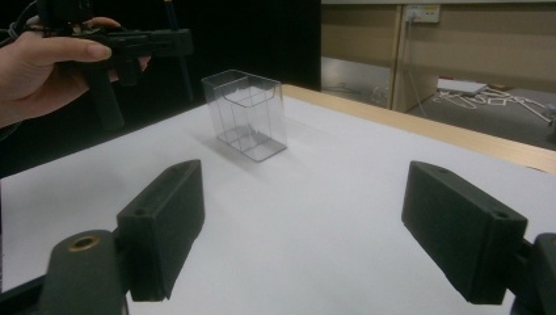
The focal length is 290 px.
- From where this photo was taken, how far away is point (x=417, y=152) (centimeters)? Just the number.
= 38.9
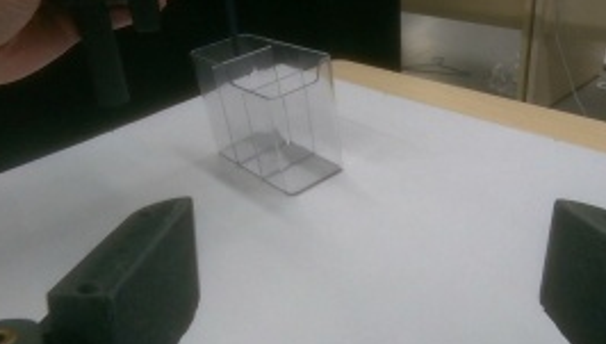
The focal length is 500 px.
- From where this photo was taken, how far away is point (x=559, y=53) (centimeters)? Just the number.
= 185.4
